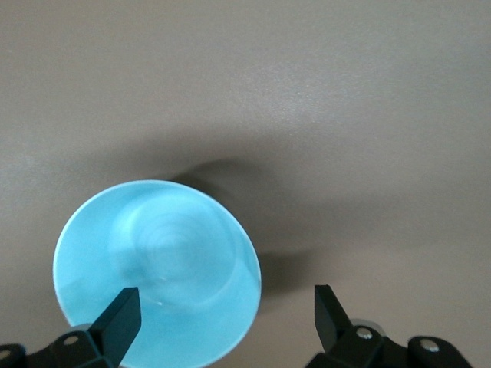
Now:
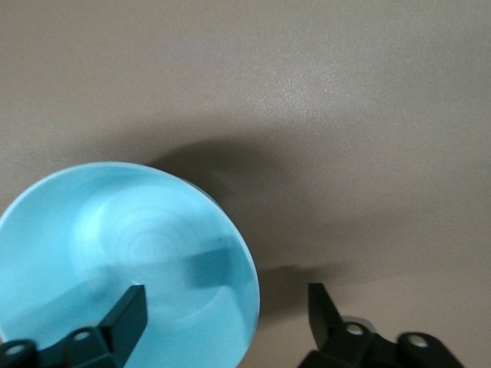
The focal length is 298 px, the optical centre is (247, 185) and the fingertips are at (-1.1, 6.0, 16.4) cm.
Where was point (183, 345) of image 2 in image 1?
[198, 325]
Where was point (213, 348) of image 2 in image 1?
[224, 324]
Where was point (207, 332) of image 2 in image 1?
[218, 314]
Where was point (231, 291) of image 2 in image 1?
[238, 279]
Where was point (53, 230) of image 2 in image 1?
[98, 231]
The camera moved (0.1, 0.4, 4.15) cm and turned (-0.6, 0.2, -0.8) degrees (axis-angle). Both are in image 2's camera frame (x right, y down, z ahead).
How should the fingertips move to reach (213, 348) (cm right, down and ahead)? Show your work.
In image 1: (224, 324)
Lens distortion: small
Without the rotation = (224, 324) rotated by (0.6, -0.2, 0.8) degrees = (221, 320)
Disparity in y = 320 - 348 = -28 px
Pixels from centre = 320 - 185 = 135 px
Depth = (focal length * move down - pixels from centre * move ahead) / disparity = (298 * 0.4 - 135 * 4.15) / (-28) = (119.2 - 560.25) / (-28) = -441.05 / (-28) = 15.8 cm
Right of the camera ~ -1.8 cm
Down from the camera ~ 8.8 cm
From the fingertips = (right, down, depth) - fingertips = (-1.8, 8.8, 15.8) - (-1.1, 6.0, 16.4) = (-0.7, 2.8, -0.6) cm
Between the fingers? no
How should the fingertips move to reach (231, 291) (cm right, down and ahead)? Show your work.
In image 1: (238, 279)
Lens distortion: small
Without the rotation = (238, 279) rotated by (0.6, -0.2, 0.8) degrees = (236, 275)
Disparity in y = 275 - 291 = -16 px
Pixels from centre = 275 - 185 = 90 px
Depth = (focal length * move down - pixels from centre * move ahead) / disparity = (298 * 0.4 - 90 * 4.15) / (-16) = (119.2 - 373.5) / (-16) = -254.3 / (-16) = 15.9 cm
Right of the camera = (x - centre x) * depth / focal length = (231 - 247) * 15.9 / 298 = -0.9 cm
Down from the camera = (y - centre y) * depth / focal length = (291 - 185) * 15.9 / 298 = 5.7 cm
From the fingertips = (right, down, depth) - fingertips = (-0.9, 5.7, 15.9) - (-1.1, 6.0, 16.4) = (0.2, -0.3, -0.5) cm
Between the fingers? yes
